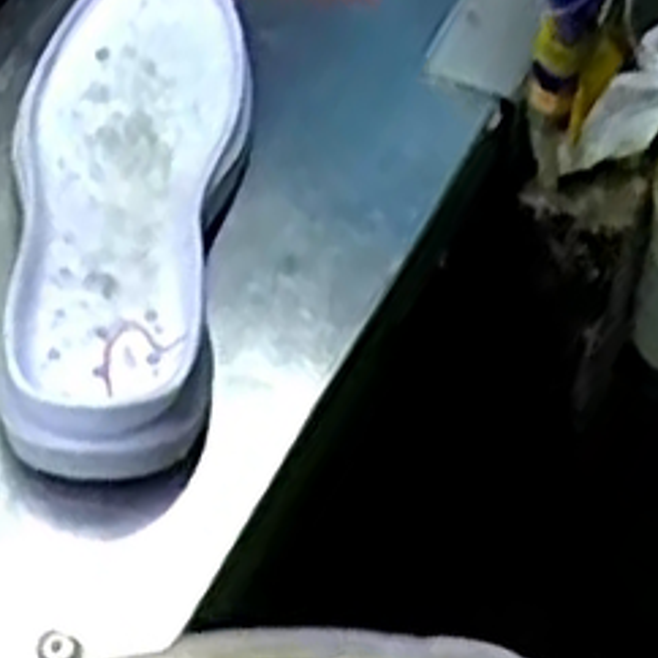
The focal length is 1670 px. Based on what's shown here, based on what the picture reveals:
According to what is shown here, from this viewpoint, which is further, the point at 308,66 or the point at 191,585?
the point at 308,66

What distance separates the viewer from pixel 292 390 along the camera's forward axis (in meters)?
0.66

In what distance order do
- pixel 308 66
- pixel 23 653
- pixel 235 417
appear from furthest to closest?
pixel 308 66 → pixel 235 417 → pixel 23 653

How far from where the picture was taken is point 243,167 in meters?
0.73

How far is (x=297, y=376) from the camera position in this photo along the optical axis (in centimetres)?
66.8

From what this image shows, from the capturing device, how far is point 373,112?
2.480ft

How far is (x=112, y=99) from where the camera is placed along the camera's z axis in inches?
29.04

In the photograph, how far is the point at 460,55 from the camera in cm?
77.7

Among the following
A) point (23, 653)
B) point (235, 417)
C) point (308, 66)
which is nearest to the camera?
point (23, 653)

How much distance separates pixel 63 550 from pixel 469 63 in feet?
0.98

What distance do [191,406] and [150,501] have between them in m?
0.04

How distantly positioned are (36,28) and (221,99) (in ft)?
0.37

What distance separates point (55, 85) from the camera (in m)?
0.74

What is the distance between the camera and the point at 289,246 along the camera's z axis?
70.9 cm

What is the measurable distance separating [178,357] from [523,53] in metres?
0.24

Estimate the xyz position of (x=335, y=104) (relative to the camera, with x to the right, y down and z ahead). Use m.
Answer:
(0.003, -0.100, 0.756)

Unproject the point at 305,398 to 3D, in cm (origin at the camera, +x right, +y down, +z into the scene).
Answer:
(-0.9, 2.8, 66.7)

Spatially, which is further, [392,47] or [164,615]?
[392,47]

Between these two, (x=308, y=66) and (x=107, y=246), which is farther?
(x=308, y=66)

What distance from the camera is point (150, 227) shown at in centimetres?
68.6

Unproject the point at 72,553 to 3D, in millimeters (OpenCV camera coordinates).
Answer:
(-98, 85, 628)

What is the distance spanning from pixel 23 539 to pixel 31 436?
41mm

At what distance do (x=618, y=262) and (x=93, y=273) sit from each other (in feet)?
0.97
